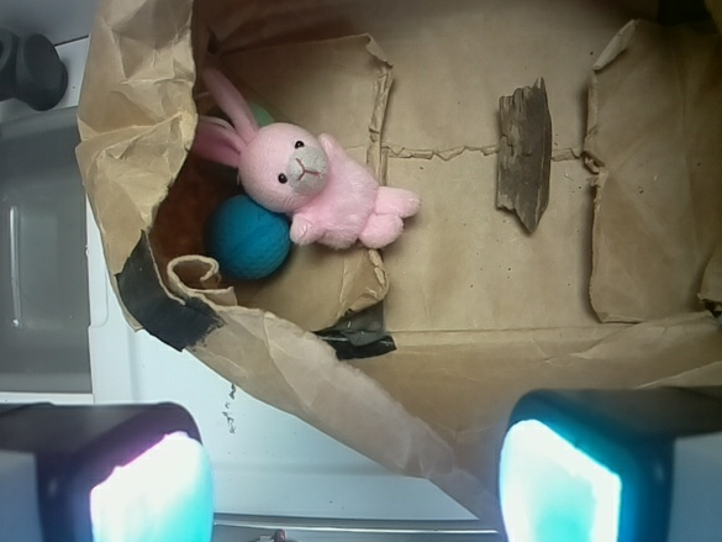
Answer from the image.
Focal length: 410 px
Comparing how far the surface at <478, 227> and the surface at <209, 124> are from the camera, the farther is the surface at <478, 227>.
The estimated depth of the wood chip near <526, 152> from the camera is 19.6 cm.
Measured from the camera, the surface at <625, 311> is 19.9 cm away.
